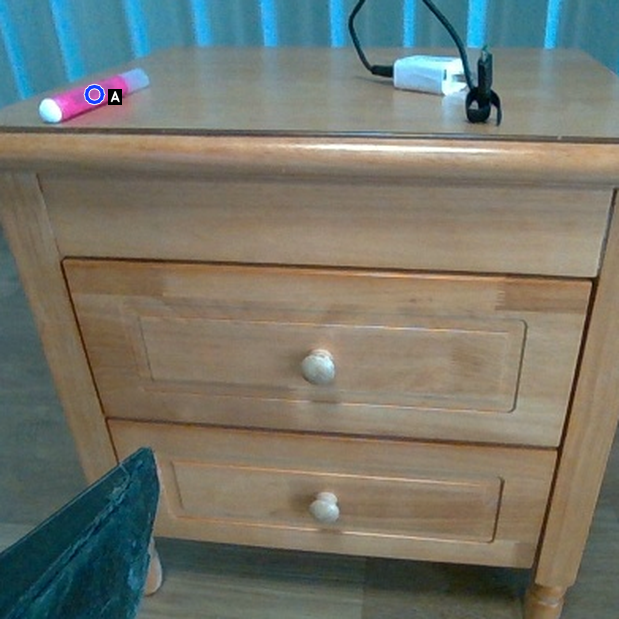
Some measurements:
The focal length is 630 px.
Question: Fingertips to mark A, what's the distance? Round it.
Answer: 44 cm

